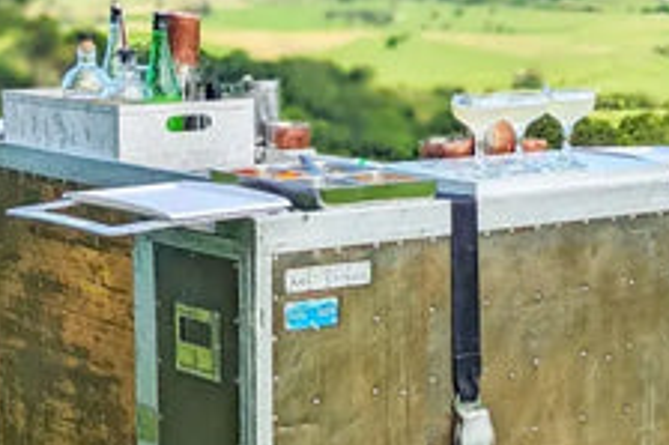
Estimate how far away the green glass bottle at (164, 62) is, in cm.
492.4
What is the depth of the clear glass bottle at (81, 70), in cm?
526.6
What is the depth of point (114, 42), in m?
5.14
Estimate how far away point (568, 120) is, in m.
4.59
